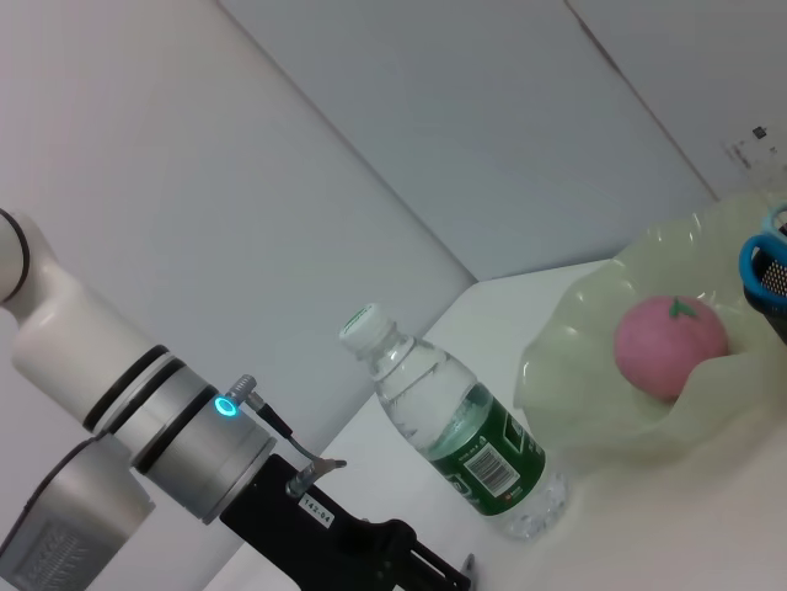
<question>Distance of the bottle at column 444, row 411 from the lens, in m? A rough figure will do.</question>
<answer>Depth: 0.45 m.</answer>
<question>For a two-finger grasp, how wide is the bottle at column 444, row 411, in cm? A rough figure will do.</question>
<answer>Something like 6 cm.</answer>
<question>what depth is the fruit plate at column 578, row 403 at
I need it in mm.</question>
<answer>513 mm.</answer>
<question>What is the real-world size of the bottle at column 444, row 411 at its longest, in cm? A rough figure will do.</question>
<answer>Somewhere around 18 cm.</answer>
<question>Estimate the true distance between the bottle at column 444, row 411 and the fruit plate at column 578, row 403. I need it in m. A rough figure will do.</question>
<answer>approx 0.11 m</answer>
